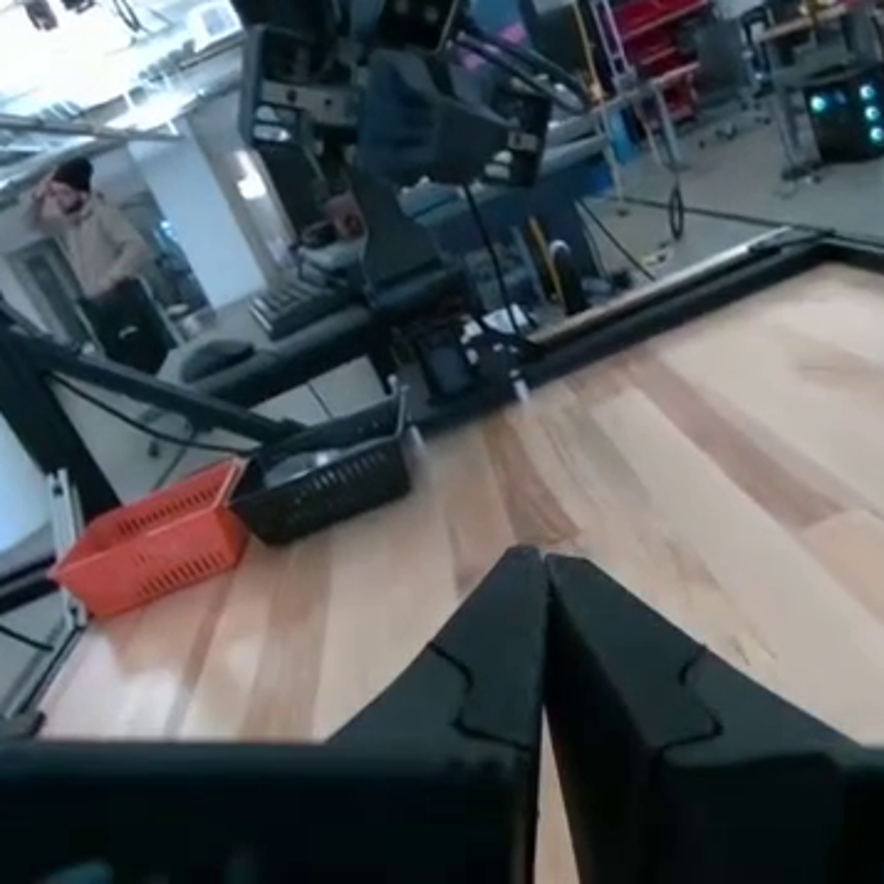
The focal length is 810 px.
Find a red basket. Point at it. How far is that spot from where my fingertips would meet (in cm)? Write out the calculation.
Where the fingertips would meet: at (547, 579), depth ≈ 10.9 cm
Red basket: at (164, 541), depth ≈ 63.4 cm
Forward = object depth − fingertip depth = 63.4 − 10.9 = 52.5 cm
Right of the fingertips ≈ -25.1 cm
Down from the fingertips ≈ 5.9 cm
Distance = √(forward² + right² + down²) = √(52.5² + (-25.1)² + 5.9²) = 58.5 cm
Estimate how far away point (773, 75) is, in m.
4.227
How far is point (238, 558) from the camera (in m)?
0.659
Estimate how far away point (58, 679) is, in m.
0.591
